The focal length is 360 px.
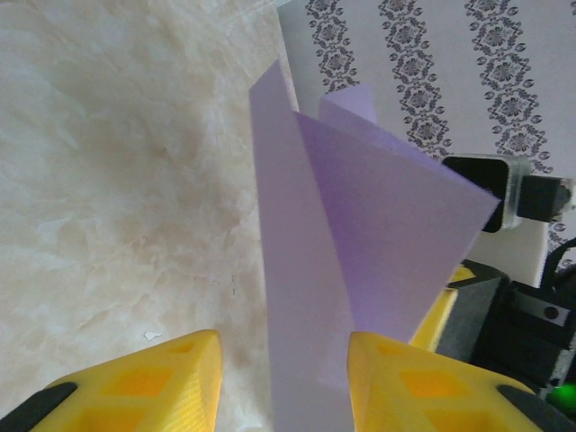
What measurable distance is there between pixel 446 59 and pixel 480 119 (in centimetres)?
12.0

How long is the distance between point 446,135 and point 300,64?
32.1 centimetres

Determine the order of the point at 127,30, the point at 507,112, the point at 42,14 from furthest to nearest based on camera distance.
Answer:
the point at 507,112, the point at 127,30, the point at 42,14

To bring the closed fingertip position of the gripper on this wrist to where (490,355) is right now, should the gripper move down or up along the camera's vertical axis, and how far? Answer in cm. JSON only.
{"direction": "down", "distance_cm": 3.6}

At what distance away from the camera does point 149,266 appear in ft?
0.898

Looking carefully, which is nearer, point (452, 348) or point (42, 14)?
point (452, 348)

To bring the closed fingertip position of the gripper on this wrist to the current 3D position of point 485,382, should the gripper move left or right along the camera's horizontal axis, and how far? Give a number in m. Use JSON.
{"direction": "right", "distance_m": 0.037}

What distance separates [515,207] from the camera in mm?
189

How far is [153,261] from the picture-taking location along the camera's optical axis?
0.278 metres

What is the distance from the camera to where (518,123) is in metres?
0.576

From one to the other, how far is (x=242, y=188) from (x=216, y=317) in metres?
0.156

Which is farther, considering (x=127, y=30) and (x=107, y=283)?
(x=127, y=30)

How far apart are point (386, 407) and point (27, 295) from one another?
0.675 ft

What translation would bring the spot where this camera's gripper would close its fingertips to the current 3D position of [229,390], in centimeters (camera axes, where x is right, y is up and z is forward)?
(-4.9, -12.5, 23.4)

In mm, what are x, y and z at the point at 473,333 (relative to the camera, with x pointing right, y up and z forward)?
(92, -55, 168)

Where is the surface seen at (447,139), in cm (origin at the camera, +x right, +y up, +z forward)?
(29.3, 14.1, 62.2)

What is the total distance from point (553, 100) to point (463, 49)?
6.46 inches

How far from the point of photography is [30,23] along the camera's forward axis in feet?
0.735

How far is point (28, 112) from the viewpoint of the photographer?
212mm

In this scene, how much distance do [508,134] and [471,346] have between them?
0.541 meters

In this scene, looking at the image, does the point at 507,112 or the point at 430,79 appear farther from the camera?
the point at 430,79

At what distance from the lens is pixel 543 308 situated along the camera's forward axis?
17.5cm

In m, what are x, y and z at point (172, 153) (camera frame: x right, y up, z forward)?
(-0.100, 0.060, 0.322)

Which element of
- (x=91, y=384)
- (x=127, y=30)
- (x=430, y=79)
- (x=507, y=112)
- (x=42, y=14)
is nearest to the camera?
(x=91, y=384)

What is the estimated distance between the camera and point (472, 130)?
0.605m

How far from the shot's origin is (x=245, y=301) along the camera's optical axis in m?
0.380

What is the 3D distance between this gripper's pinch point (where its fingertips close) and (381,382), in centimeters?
3.3
